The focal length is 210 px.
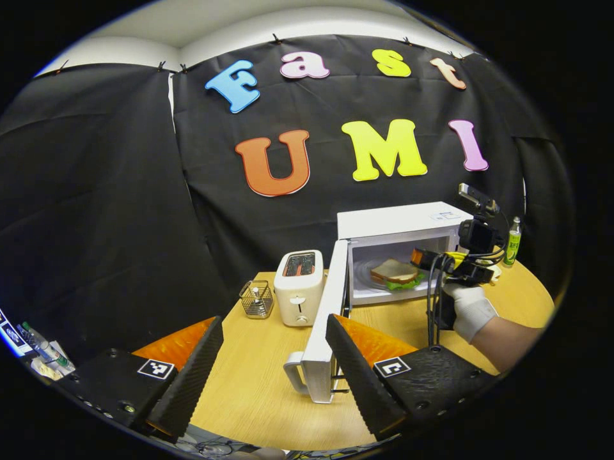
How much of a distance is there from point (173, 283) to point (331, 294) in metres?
0.72

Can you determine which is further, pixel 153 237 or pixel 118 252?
pixel 153 237

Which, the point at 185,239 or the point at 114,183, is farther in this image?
the point at 185,239

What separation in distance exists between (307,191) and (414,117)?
0.66 m

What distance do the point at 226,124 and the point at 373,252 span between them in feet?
2.76

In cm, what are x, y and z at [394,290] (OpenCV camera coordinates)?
(25.6, 19.2, 52.8)

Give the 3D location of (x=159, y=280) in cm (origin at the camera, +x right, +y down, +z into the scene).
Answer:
(-57.0, 22.6, 62.6)

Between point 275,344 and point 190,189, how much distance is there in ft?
2.48

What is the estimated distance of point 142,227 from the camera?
572mm

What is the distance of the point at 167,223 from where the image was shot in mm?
670

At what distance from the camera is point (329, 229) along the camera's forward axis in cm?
85.9

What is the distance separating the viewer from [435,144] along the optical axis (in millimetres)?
733

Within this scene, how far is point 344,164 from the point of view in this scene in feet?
2.63

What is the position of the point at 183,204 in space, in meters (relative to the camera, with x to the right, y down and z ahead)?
(-0.508, -0.123, 0.730)

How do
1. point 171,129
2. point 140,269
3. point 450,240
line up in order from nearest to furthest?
point 450,240 → point 140,269 → point 171,129

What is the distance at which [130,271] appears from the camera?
0.52 metres

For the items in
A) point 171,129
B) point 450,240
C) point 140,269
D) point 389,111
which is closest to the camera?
point 450,240

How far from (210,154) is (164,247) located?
1.583 ft

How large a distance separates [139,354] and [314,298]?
42.1 cm

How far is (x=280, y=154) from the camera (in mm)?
787

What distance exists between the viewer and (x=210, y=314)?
0.83 metres

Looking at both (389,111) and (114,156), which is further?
(389,111)

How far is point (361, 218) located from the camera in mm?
597
